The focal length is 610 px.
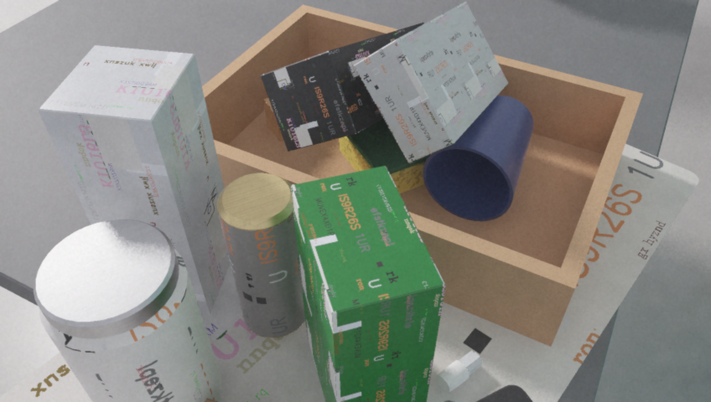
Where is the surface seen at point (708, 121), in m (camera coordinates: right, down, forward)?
(0.976, -0.221, 1.688)

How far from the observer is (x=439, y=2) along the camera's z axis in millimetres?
869

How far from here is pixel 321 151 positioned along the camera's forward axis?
0.636m

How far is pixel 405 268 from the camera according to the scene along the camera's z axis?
0.319 m

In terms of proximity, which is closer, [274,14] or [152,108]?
[152,108]

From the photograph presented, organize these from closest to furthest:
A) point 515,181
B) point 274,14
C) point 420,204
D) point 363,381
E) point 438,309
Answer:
point 438,309 → point 363,381 → point 515,181 → point 420,204 → point 274,14

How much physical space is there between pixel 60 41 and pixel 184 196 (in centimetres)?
51.3

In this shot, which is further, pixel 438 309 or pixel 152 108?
pixel 152 108

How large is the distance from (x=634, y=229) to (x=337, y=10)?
0.501m

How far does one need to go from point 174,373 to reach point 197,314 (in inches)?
1.47

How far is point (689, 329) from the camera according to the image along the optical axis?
1.216 m

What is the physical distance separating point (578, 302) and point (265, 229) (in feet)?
0.903

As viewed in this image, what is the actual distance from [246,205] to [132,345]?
4.42 inches

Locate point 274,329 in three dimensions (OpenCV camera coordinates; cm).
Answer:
(-6.2, 9.9, 46.8)

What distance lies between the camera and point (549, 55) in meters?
0.770

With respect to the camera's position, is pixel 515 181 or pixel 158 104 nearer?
pixel 158 104

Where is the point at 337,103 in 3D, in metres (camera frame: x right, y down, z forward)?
(-0.014, -0.078, 0.489)

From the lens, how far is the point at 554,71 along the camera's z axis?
0.610m

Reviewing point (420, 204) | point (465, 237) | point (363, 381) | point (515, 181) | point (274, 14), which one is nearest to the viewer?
point (363, 381)

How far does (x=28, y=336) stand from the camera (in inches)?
47.74

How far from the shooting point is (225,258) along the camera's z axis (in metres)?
0.518

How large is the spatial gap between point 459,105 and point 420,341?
230 millimetres

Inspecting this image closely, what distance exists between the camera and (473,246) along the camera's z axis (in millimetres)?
449
